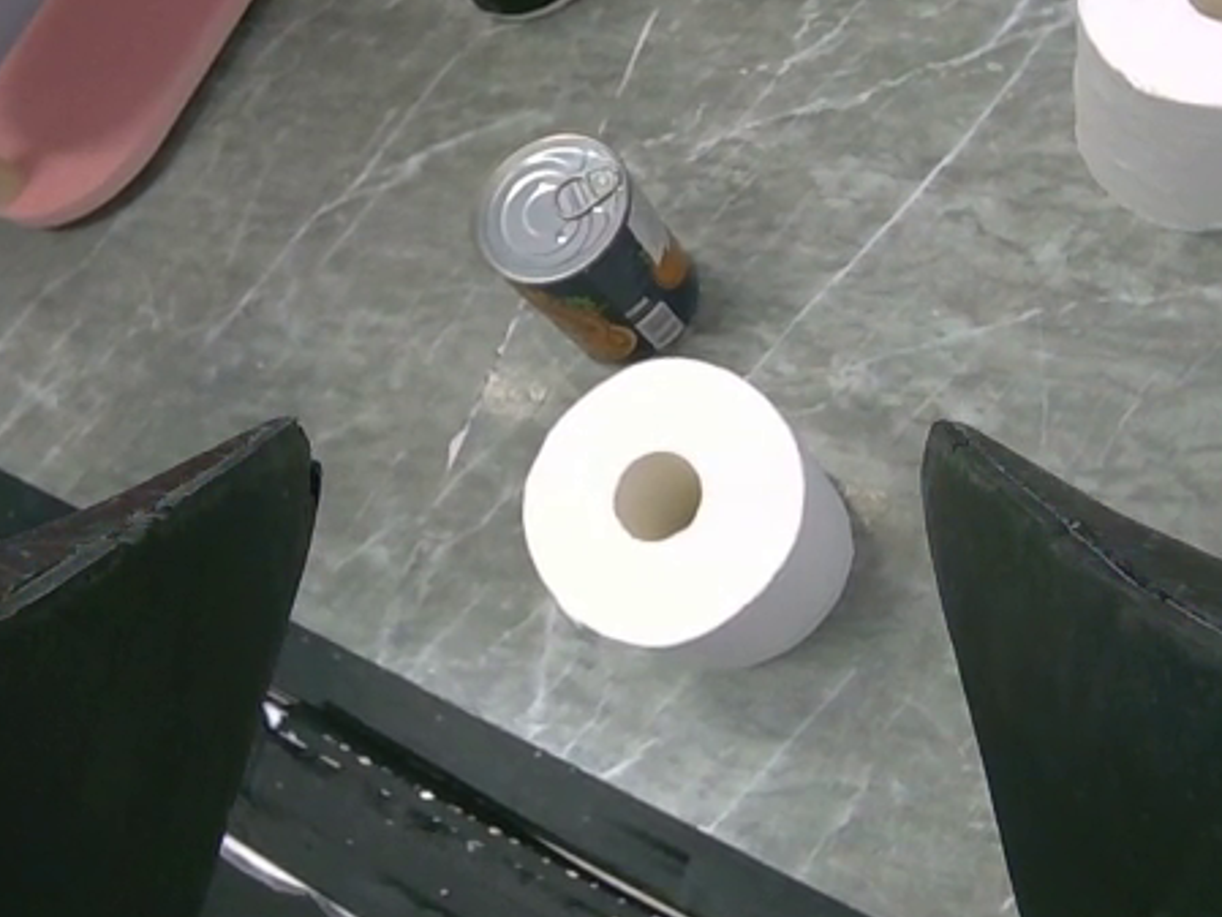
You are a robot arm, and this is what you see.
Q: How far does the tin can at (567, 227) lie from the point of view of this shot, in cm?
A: 45.9 cm.
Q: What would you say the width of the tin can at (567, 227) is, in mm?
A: 66 mm.
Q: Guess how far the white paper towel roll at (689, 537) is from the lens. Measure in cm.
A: 39.4 cm.
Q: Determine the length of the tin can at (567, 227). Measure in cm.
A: 12.1 cm.
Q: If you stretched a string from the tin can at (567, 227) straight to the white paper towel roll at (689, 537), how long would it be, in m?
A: 0.145 m.
